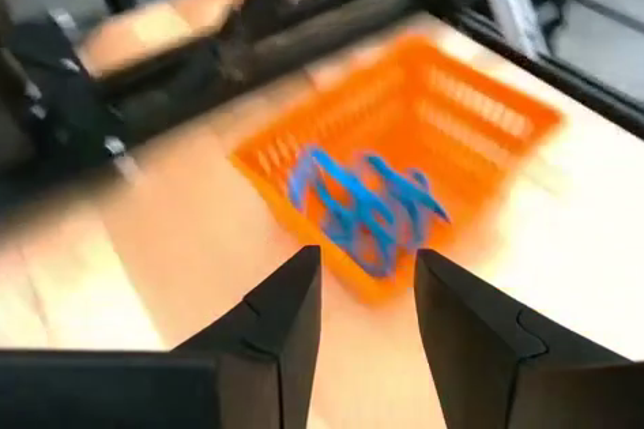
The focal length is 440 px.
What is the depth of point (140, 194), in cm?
26.7
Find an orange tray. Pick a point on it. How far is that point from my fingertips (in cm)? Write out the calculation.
Where the fingertips would meet: pixel (364, 267), depth ~ 11.0 cm
Orange tray: pixel (409, 123), depth ~ 29.0 cm
Ahead = object depth - fingertip depth = 29.0 - 11.0 = 18.0 cm
Right of the fingertips ~ 4.6 cm
Down from the fingertips ~ -6.3 cm
Total distance = sqrt(ahead**2 + right**2 + down**2) = sqrt(18.0**2 + 4.6**2 + (-6.3)**2) = 19.6 cm
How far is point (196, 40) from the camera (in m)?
0.33
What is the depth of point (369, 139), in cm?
28.5
